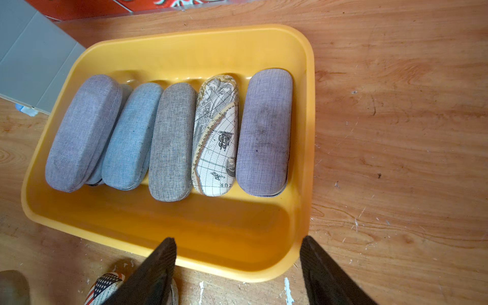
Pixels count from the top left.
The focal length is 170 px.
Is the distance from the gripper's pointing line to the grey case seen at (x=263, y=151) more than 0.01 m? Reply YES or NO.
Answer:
YES
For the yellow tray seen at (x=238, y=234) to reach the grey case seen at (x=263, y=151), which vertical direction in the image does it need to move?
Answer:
Up
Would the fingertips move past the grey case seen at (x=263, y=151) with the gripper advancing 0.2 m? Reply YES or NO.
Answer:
YES
